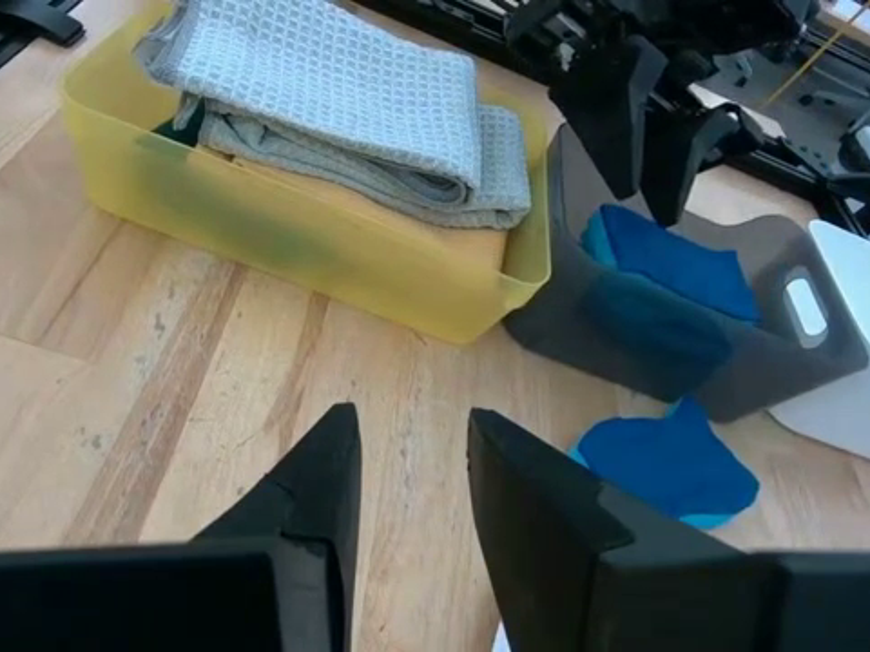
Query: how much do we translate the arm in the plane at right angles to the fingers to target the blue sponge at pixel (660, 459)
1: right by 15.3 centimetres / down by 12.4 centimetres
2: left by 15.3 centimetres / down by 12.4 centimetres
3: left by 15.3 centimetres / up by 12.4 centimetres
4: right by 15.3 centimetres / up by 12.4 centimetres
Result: 1
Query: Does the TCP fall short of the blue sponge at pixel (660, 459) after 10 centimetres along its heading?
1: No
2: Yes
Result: 2
